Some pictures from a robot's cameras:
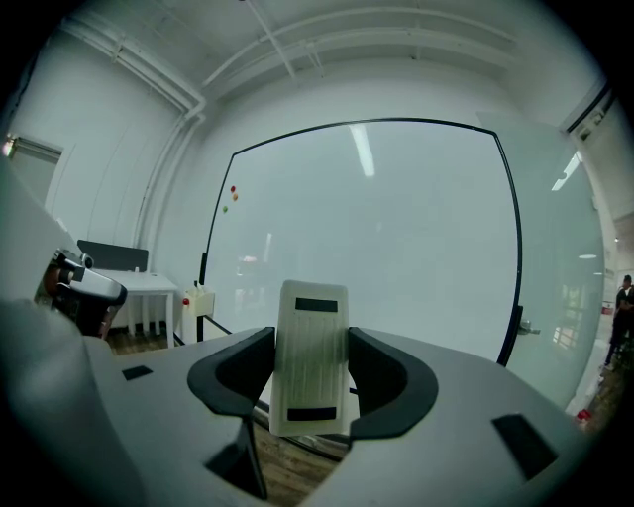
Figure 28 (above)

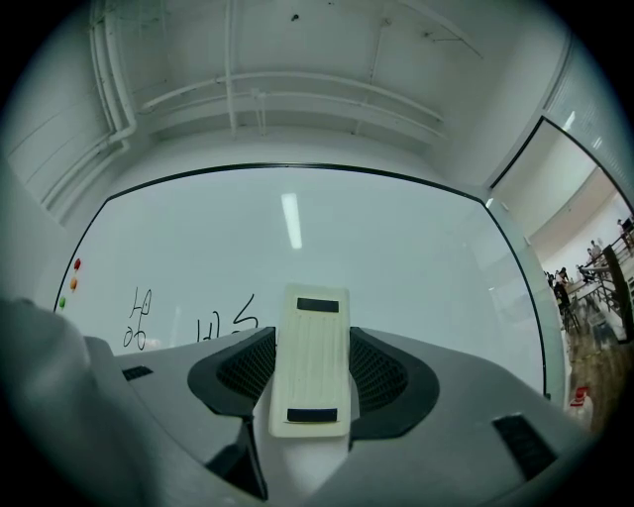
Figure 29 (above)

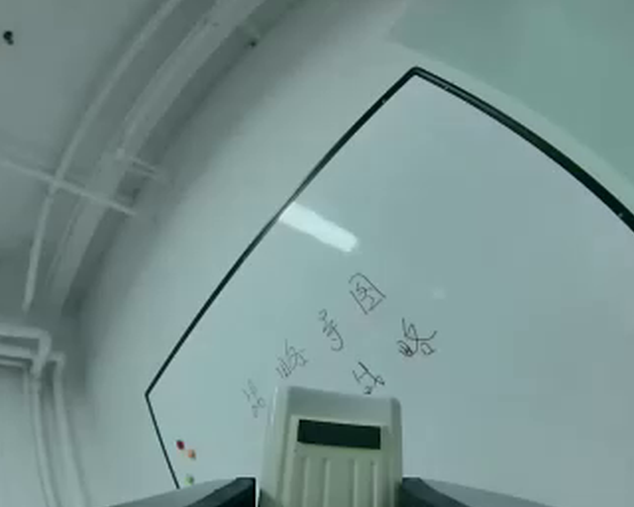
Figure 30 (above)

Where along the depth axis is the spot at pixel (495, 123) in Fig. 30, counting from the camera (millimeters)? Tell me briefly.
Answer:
Maybe 469 millimeters.
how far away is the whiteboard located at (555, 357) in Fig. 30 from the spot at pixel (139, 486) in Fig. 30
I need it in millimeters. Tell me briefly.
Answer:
Straight line: 1999 millimeters.
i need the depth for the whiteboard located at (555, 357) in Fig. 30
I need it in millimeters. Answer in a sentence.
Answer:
It's roughly 314 millimeters from the lens.
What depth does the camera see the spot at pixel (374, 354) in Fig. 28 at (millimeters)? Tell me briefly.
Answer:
67 millimeters.
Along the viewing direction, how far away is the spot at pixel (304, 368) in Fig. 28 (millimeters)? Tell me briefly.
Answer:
Roughly 83 millimeters.
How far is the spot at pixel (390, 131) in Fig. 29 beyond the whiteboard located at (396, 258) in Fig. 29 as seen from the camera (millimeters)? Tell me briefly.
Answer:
Around 1311 millimeters deeper.
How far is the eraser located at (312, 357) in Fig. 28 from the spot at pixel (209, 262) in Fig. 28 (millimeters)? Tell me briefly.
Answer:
Roughly 773 millimeters.
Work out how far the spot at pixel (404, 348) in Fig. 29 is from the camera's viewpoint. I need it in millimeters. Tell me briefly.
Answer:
Estimated at 68 millimeters.
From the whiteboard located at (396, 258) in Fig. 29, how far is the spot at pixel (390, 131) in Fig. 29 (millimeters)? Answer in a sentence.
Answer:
The distance is about 2231 millimeters.
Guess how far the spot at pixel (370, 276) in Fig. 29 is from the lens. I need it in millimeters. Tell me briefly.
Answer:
154 millimeters from the camera.
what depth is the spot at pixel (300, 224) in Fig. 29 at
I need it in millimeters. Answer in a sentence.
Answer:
The camera is 184 millimeters from the spot at pixel (300, 224) in Fig. 29.
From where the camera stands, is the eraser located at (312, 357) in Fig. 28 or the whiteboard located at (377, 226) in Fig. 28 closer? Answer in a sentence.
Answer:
Pretty sure it's the eraser.
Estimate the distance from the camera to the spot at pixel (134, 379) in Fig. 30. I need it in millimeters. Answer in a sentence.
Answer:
Its depth is about 1509 millimeters.
